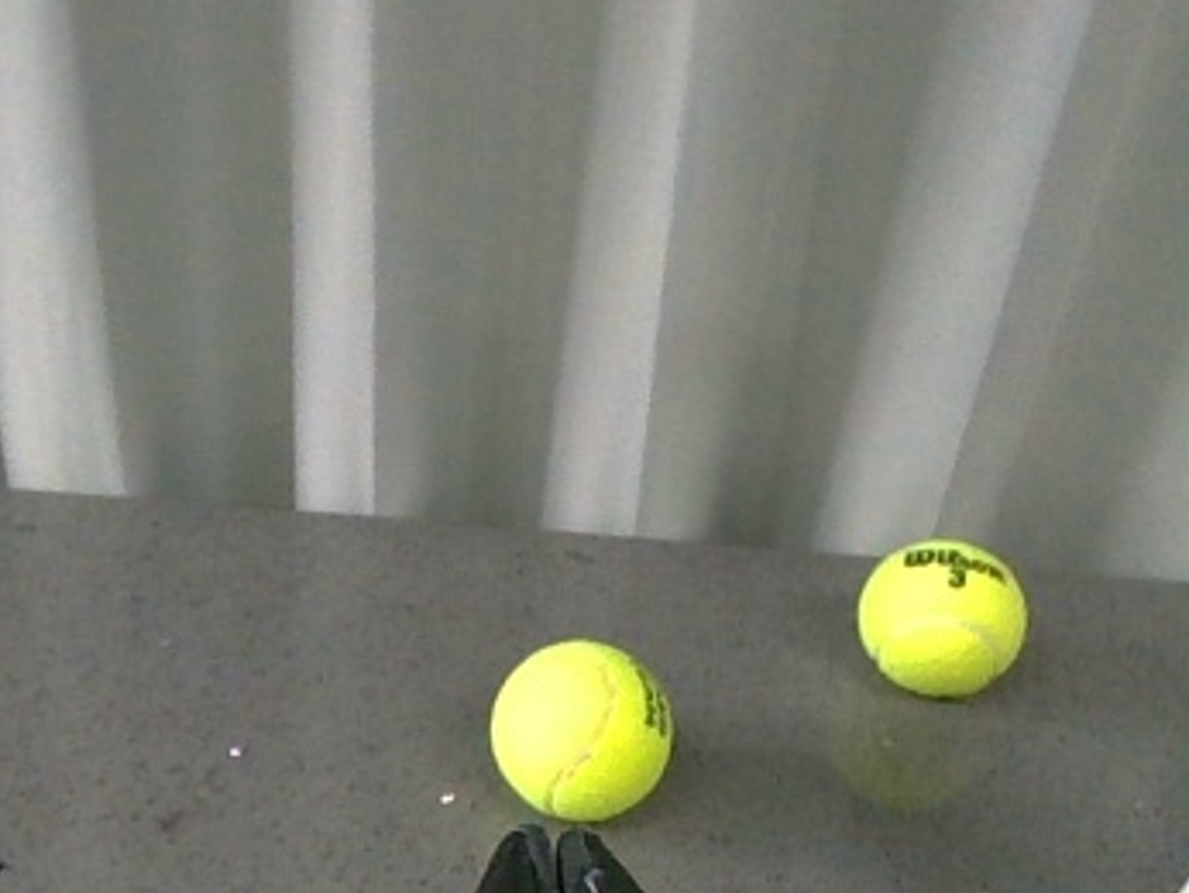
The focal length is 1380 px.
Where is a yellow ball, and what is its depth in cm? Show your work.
Pixel: (943, 613)
Edge pixels: (860, 618), (1025, 618)
Size in the image = 1025 - 860 = 165 px
Real size ≈ 6.7 cm
Depth = focal length * real size / size in the image = 1380 * 6.7 / 165 = 56.0 cm
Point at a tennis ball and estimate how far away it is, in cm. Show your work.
Pixel: (579, 716)
Edge pixels: (518, 667), (646, 795)
Size in the image = sqrt((646 - 518)^2 + (795 - 667)^2) = 181 px
Real size ≈ 6.6 cm
Depth = focal length * real size / size in the image = 1380 * 6.6 / 181 = 50.3 cm
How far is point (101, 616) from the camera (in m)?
0.631
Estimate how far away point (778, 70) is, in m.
0.592
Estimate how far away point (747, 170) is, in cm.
61.5
